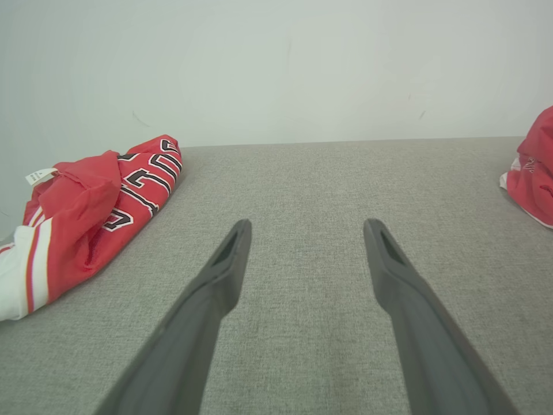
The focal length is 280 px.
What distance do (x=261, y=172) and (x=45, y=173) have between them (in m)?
0.26

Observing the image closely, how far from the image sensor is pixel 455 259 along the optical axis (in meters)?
0.20

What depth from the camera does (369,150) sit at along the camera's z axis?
1.295 ft

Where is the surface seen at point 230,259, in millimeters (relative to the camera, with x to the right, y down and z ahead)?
(-14, 16, 88)

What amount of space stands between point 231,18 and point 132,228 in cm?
43.0

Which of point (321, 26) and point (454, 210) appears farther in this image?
point (321, 26)

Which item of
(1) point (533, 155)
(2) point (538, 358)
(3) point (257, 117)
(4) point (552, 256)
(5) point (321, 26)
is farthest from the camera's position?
(3) point (257, 117)

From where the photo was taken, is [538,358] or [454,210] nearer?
[538,358]

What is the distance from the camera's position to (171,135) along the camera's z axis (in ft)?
2.04

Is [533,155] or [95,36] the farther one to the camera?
[95,36]

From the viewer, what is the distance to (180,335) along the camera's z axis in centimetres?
6.5

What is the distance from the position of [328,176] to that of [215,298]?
0.885 ft

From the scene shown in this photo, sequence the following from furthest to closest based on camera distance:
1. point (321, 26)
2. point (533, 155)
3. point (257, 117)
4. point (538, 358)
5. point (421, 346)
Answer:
point (257, 117), point (321, 26), point (533, 155), point (538, 358), point (421, 346)

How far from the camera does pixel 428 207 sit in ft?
0.84

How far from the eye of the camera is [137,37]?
0.54 metres

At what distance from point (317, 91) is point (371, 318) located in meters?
0.48

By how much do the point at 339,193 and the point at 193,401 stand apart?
25.5 centimetres

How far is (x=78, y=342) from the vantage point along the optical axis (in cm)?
19.8

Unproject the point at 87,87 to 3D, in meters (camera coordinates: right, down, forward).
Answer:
(-0.376, -0.238, 0.586)

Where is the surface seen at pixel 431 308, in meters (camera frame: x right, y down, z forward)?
(0.039, 0.025, 0.065)

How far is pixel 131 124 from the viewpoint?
61.8 cm

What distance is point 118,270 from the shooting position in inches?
9.68

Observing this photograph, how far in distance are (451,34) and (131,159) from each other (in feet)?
1.89
